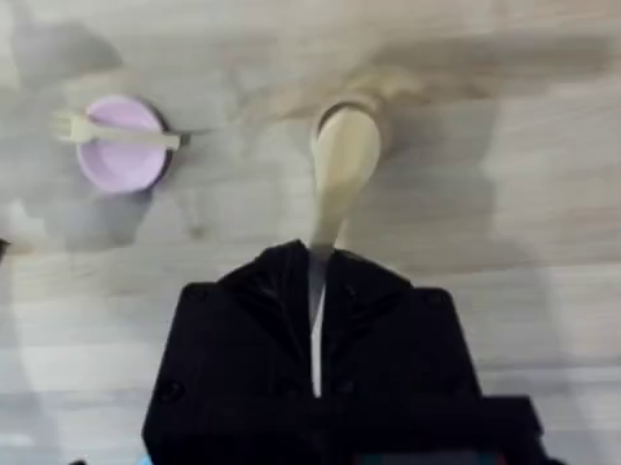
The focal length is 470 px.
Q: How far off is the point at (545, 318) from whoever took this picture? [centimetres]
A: 38.8 centimetres.
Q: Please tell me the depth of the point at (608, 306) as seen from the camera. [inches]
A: 14.9 inches.
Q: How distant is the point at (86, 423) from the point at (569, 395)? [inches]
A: 17.7 inches.
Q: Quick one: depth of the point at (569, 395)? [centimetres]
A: 39.9 centimetres.
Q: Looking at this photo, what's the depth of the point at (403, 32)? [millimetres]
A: 355 millimetres.
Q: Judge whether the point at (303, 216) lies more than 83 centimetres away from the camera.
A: No.
